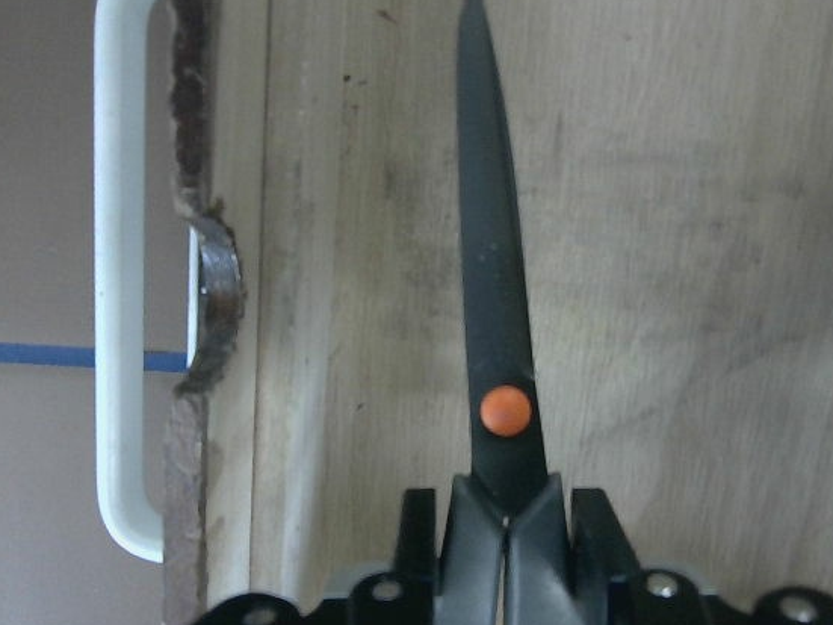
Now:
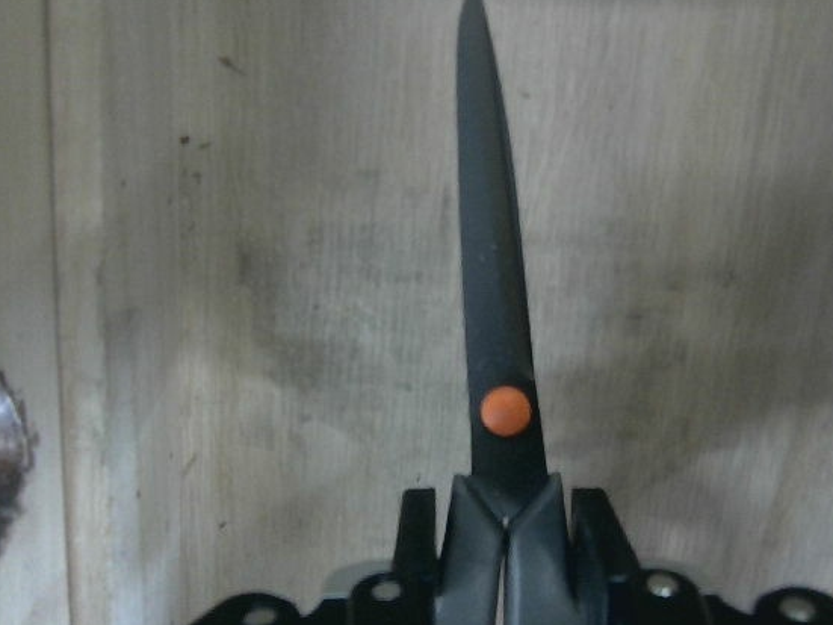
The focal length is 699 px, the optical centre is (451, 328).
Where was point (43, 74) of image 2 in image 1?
[270, 7]
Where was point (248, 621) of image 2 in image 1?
on the gripper
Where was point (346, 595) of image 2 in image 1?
on the gripper
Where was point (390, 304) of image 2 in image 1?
hidden
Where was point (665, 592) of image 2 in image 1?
on the gripper
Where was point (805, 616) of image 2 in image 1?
on the gripper
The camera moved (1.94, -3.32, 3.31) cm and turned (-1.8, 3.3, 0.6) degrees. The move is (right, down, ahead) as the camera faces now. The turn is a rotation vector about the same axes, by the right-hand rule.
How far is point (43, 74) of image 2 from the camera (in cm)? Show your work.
In image 1: (270, 7)
Lens distortion: small
Corrected for the turn = (270, 7) rotated by (1.8, -3.3, -0.6) degrees = (220, -24)
Disparity in x = 220 − 43 = 177 px
Pixels from centre = 220 − 451 = -231 px
Depth = (focal length × move right − pixels from centre × move ahead) / disparity = (699 × 1.94 − (-231) × 3.31) / 177 = (1356.06 − (-764.61)) / 177 = 2120.67 / 177 = 12.0 cm
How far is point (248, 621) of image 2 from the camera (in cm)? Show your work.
In image 1: it moves with the camera, so can't triangulate
Depth ≈ 10.4 cm
